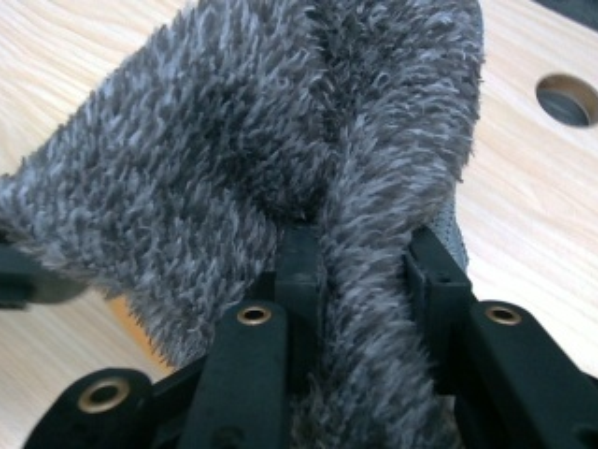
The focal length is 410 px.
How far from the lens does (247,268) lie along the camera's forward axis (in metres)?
0.103

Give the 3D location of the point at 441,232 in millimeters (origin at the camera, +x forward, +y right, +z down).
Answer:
(101, 36, 2)

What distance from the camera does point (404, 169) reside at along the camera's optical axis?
88 millimetres

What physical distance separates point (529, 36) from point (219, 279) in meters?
0.323

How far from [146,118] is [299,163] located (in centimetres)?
3.5

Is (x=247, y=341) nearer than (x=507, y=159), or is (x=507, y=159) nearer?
(x=247, y=341)

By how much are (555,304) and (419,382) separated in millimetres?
182

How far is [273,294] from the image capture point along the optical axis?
8.9 centimetres

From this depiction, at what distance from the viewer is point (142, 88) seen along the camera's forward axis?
8.8 centimetres

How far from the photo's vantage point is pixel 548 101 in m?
0.277

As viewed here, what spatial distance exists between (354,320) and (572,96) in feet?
0.970

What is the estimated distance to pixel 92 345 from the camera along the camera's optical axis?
0.651 ft

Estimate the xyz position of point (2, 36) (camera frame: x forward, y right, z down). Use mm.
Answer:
(285, -201, -128)

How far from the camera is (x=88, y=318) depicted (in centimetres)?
20.4

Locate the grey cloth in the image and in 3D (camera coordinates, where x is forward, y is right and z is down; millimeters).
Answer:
(299,131), at (95, 0, -22)

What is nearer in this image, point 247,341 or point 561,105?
point 247,341

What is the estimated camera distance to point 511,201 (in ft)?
0.783

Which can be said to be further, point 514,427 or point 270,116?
point 270,116
